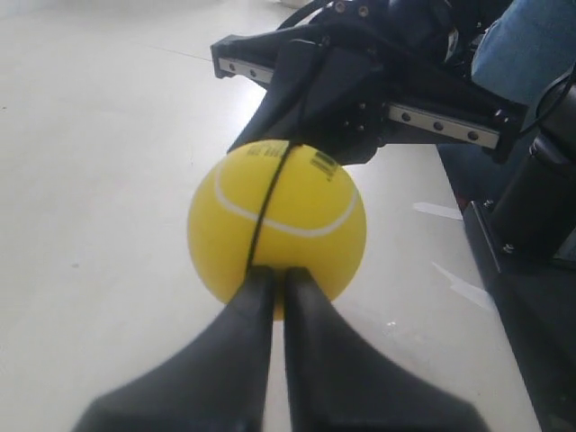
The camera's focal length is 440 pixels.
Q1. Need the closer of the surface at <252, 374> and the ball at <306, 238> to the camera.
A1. the surface at <252, 374>

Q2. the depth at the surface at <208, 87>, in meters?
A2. 0.638 m

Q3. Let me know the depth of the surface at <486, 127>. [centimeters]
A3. 20.0 cm

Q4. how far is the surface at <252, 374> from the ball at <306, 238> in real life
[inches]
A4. 2.5 in

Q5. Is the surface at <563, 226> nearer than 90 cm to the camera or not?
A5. yes

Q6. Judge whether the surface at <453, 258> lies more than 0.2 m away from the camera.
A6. yes

